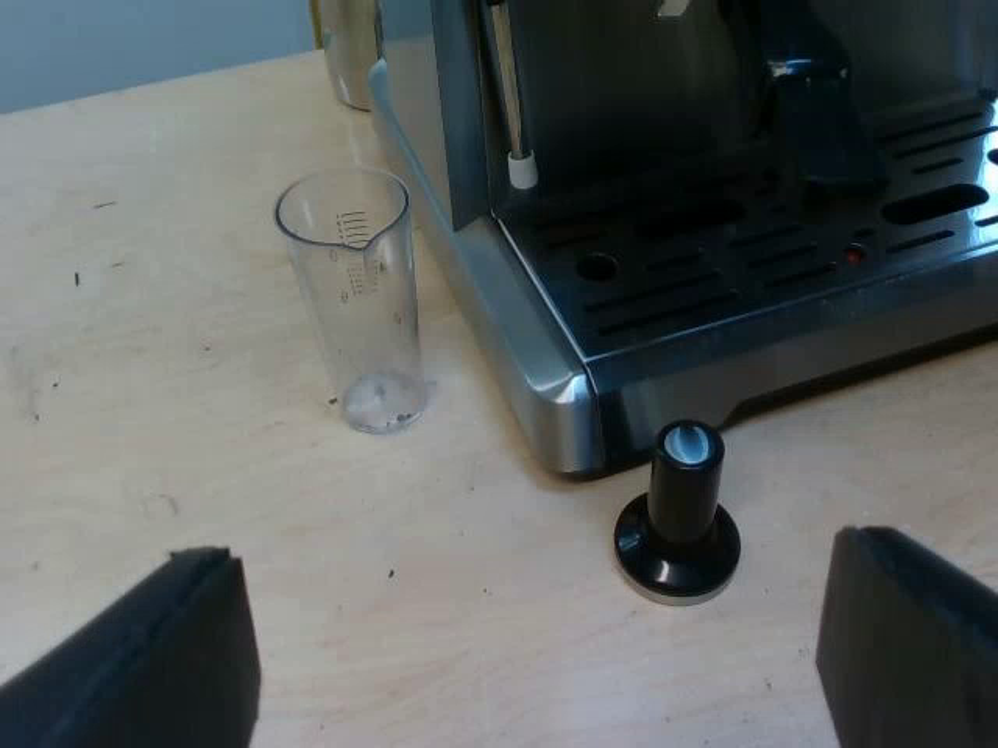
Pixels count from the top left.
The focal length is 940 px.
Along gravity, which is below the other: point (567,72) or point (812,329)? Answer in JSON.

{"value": "point (812,329)"}

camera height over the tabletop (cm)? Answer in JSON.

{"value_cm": 32.6}

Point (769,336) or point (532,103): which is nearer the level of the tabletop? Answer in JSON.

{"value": "point (769,336)"}

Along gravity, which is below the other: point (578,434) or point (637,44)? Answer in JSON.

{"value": "point (578,434)"}

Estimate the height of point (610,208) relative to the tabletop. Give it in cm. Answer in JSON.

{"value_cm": 5.6}

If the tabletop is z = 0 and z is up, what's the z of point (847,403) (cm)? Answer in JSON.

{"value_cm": 0.0}

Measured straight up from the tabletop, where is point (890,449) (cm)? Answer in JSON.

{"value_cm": 0.0}

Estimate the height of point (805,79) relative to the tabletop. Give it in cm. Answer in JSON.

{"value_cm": 19.4}

